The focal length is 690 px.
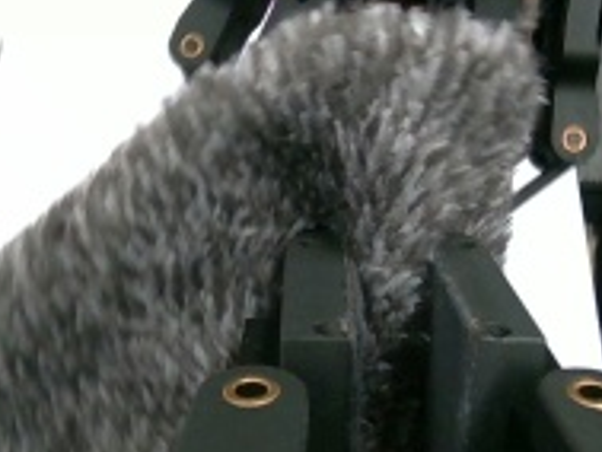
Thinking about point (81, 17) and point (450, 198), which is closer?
point (450, 198)

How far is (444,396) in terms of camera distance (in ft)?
0.282

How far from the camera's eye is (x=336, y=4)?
15.9cm

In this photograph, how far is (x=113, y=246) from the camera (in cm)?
10.8

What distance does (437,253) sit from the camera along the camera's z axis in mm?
94

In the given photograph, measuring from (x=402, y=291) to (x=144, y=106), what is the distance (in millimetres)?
249

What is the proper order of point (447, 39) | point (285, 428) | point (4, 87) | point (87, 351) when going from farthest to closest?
point (4, 87) > point (87, 351) > point (447, 39) > point (285, 428)

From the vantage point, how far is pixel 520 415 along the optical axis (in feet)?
0.246

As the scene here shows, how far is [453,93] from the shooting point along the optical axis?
0.294 ft

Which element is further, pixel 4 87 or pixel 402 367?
pixel 4 87

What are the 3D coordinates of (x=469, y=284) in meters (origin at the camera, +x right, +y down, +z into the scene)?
(0.021, 0.007, 0.086)

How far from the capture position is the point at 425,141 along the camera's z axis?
0.298ft

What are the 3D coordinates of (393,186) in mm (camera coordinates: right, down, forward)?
(12, -5, 92)

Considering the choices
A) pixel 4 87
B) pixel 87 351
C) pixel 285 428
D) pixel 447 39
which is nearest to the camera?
pixel 285 428

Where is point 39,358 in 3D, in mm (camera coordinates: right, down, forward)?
(-42, 22, 112)

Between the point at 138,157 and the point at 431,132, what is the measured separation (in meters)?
0.046

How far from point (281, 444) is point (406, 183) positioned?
42 millimetres

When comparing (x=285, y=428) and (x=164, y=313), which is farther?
(x=164, y=313)

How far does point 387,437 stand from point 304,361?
0.095 feet

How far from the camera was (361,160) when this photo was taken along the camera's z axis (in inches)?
3.65

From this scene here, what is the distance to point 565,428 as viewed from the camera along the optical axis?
0.215 feet

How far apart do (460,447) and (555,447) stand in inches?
0.60

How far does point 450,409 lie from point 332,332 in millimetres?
19
